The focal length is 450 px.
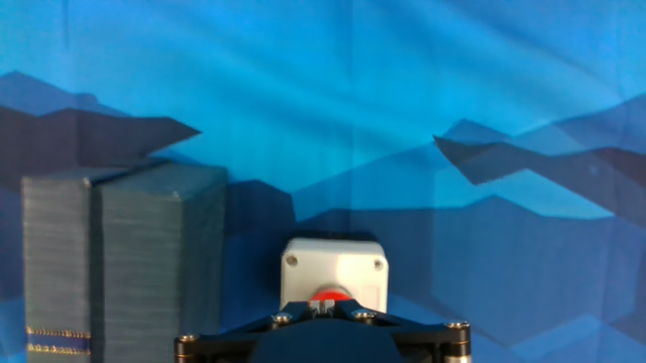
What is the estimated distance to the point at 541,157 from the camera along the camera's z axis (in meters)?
0.355

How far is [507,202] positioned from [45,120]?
368 mm

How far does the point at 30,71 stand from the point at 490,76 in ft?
1.160

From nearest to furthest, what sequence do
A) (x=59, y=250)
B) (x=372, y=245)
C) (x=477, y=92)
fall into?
(x=59, y=250)
(x=372, y=245)
(x=477, y=92)

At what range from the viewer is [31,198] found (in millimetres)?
210

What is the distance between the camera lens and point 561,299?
0.371m

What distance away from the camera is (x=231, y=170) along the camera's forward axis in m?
0.361

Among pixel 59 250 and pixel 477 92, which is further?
pixel 477 92

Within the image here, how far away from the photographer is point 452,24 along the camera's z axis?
0.343 m

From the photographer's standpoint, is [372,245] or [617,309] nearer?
[372,245]

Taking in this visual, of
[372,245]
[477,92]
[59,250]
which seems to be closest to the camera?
[59,250]

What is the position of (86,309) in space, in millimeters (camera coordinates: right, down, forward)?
(-115, 58, 218)

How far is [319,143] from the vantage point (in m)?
0.357

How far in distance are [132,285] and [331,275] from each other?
0.401 ft

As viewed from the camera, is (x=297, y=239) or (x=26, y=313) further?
(x=297, y=239)

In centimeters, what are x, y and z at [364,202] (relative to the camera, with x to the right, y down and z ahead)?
(3.0, 1.1, 36.3)

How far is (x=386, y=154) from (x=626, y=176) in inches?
7.40

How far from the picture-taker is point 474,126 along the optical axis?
353 mm

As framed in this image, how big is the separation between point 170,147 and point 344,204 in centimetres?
14.5

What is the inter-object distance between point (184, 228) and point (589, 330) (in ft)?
1.106

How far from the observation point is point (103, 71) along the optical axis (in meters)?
0.352

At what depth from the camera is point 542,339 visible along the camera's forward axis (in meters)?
0.376

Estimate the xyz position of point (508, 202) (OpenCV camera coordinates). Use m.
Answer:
(0.143, 0.011, 0.361)
